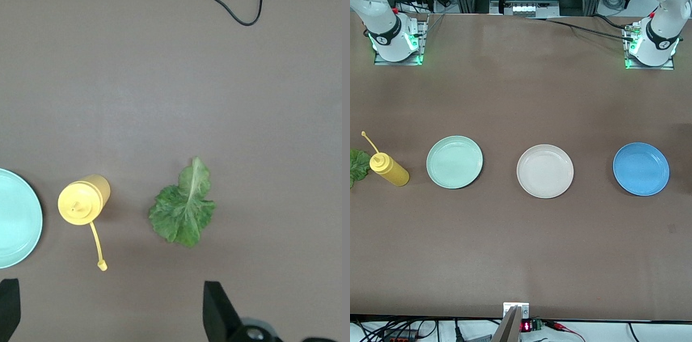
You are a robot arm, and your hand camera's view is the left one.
By my estimate, the bottle @ column 83, row 200 is 44.4 cm from the camera.
Aligning the TCP with the bottle @ column 83, row 200 requires a shift to the left.
The distance separating the leaf @ column 183, row 209 from the fingertips is 44.2 cm.
